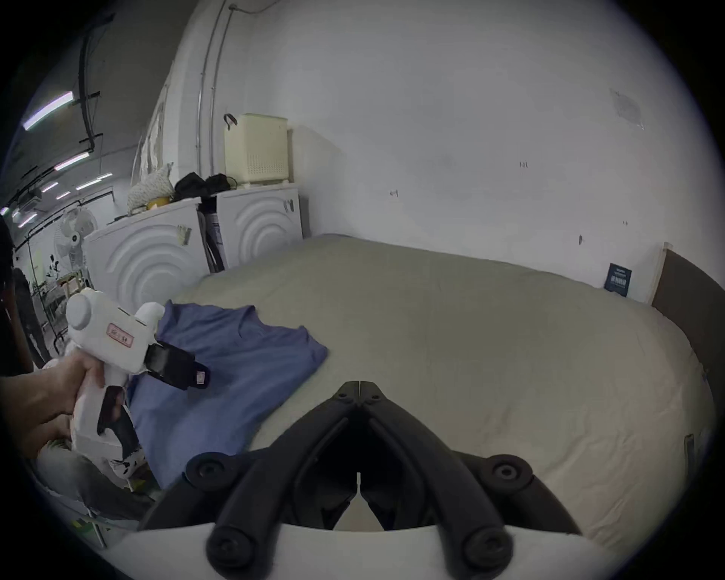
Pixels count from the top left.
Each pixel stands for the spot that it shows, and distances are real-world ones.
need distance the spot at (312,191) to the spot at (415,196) 0.700 m
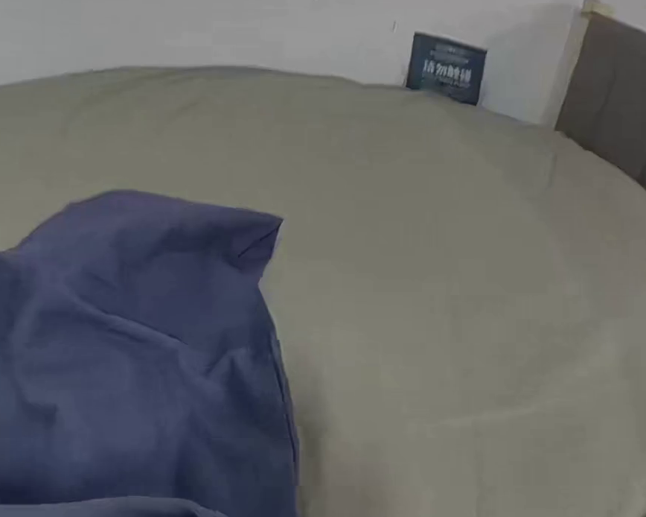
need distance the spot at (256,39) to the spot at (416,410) 0.828 m
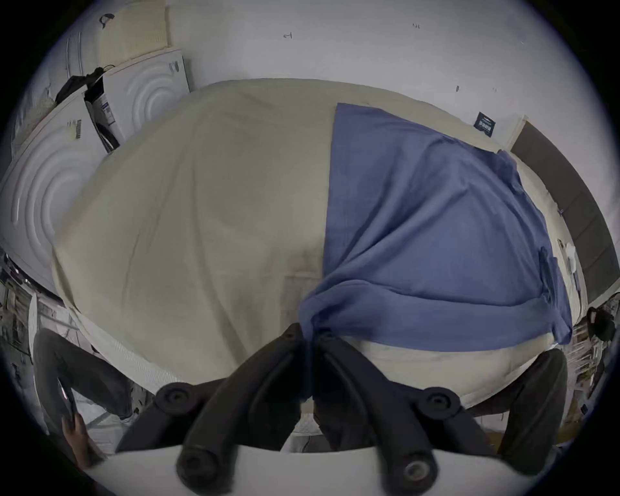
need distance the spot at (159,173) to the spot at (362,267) 0.328 m
